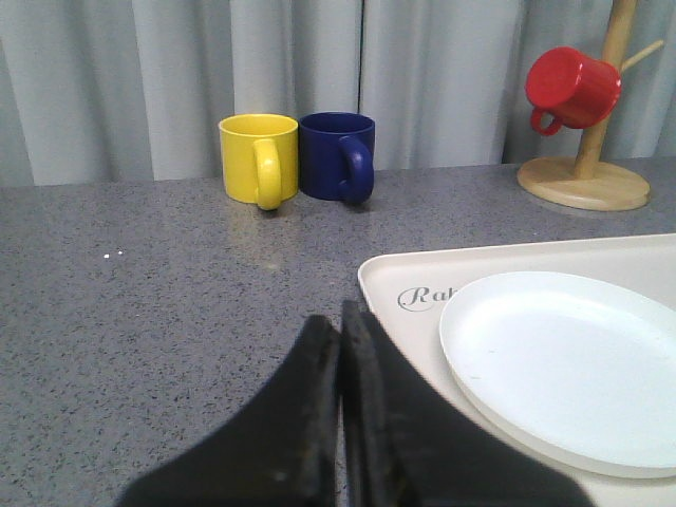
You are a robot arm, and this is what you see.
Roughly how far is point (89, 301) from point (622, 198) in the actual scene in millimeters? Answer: 550 mm
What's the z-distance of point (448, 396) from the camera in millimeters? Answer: 330 mm
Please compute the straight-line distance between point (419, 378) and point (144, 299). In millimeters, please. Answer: 375 mm
